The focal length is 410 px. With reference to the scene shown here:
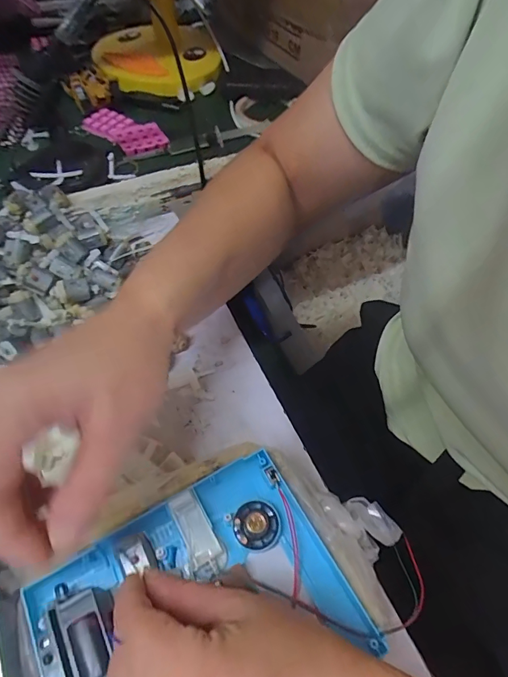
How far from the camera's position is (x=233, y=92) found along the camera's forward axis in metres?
0.598

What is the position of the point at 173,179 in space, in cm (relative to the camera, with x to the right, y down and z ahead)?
(-9.5, -18.5, 48.1)

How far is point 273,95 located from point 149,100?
6.91 inches

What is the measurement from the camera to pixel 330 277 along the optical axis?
42.92 inches

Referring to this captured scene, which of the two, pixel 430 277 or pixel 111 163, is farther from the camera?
pixel 111 163

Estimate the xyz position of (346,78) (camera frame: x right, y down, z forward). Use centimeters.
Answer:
(6.1, -17.1, 27.0)

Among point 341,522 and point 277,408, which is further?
point 277,408

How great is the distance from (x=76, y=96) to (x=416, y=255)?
0.516 meters

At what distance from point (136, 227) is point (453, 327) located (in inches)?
13.35

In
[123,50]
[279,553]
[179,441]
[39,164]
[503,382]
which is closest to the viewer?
[503,382]

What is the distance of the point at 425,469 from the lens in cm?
36.1

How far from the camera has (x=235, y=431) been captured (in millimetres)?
336

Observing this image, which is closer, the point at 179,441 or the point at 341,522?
the point at 341,522

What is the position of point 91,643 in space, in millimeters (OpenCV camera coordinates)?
(-79, 148, 200)

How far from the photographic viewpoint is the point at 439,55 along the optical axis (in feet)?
0.705

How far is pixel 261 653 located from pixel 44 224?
0.388 meters

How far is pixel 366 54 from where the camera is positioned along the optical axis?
249 millimetres

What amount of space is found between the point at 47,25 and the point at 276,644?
3.130ft

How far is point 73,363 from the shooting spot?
0.182 m

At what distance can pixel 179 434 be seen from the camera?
12.98 inches

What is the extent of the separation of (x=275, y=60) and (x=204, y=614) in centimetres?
76.4

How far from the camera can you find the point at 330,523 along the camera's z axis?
0.265 meters

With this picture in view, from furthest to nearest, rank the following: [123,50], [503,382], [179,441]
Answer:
[123,50], [179,441], [503,382]
